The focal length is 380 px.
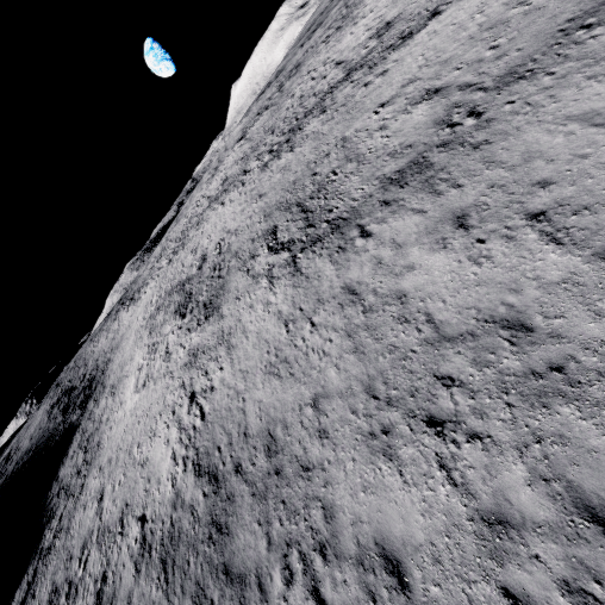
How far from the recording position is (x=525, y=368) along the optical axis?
333 inches

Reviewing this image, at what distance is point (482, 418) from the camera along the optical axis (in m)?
8.60

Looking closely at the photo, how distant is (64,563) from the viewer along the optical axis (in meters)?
22.1

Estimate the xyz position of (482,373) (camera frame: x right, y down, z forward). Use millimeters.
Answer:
(4060, 1567, 9083)

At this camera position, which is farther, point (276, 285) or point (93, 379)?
point (93, 379)

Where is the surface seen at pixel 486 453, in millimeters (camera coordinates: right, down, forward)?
(3695, 3014, 8228)

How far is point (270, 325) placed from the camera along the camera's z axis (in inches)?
686

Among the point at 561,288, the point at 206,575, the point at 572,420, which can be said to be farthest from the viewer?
the point at 206,575

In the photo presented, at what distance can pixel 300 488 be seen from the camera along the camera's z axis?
11.3 metres

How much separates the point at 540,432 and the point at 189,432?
48.2 ft

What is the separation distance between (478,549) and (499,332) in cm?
441

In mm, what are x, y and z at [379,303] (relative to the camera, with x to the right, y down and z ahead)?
(2483, -28, 12751)

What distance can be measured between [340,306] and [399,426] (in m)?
5.31

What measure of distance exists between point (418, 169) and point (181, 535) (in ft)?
53.8

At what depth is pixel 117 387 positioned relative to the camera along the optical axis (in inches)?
1516

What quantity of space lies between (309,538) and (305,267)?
35.3 ft

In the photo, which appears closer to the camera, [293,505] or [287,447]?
[293,505]

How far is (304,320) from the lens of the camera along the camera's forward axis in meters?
15.5

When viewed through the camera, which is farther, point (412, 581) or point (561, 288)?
point (561, 288)

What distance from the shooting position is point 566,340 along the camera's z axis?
8172 millimetres

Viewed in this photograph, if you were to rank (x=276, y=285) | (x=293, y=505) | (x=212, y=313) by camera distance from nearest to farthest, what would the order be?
1. (x=293, y=505)
2. (x=276, y=285)
3. (x=212, y=313)

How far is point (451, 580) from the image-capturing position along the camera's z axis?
24.9ft

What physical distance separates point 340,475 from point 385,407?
7.08 feet
